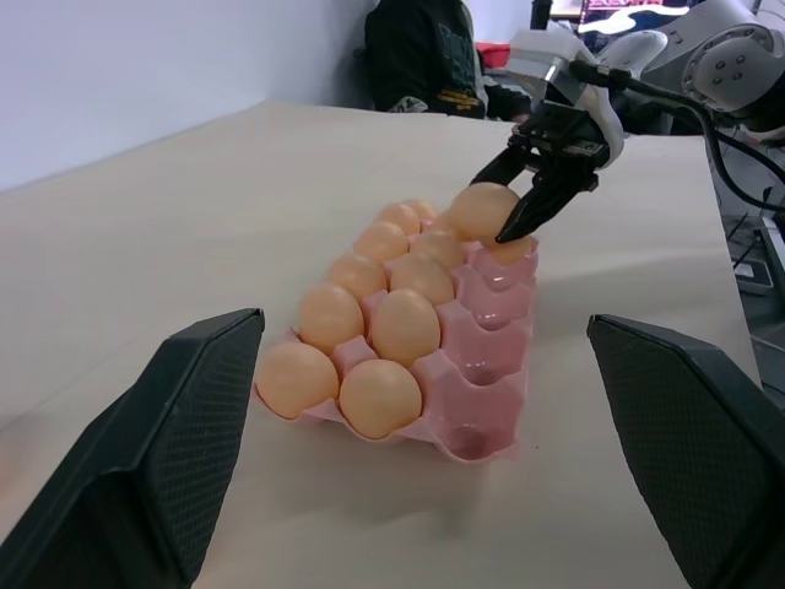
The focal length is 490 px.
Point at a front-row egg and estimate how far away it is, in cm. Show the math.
Location: (296, 377)
Opposite edges: (259, 394), (330, 361)
Span in the image = √((330 - 259)² + (394 - 361)²) = 78 px
True span ≈ 3.7 cm
Depth = focal length · true span / span in the image = 490 · 3.7 / 78 = 23.2 cm
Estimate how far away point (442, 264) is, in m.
0.307
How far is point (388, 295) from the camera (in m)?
0.274
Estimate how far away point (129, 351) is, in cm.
30.6
